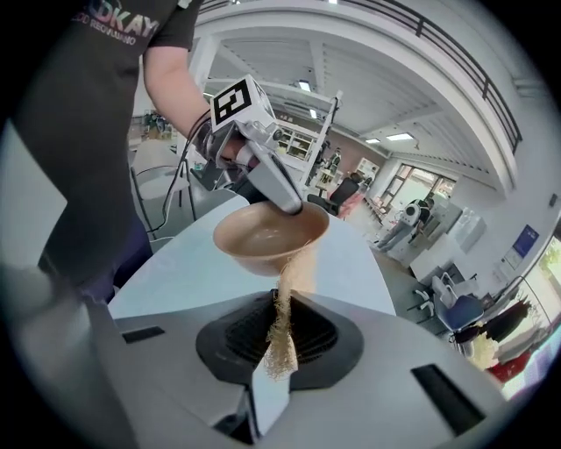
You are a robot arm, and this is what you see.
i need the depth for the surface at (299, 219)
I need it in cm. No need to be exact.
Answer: 16
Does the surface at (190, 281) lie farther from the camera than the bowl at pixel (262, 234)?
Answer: Yes
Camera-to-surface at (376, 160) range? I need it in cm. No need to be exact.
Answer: 454
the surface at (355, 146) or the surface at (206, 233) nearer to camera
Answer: surface at (206, 233)
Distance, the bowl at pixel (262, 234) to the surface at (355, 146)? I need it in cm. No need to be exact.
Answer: 606
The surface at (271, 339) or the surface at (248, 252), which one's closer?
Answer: surface at (271, 339)
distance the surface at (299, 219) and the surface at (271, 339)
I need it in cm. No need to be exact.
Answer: 12
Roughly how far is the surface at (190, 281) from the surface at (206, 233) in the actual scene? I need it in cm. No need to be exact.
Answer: 15
